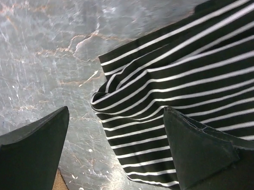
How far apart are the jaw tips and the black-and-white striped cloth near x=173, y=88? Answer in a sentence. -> The distance separating the black-and-white striped cloth near x=173, y=88 from the fingertips is 53 millimetres.
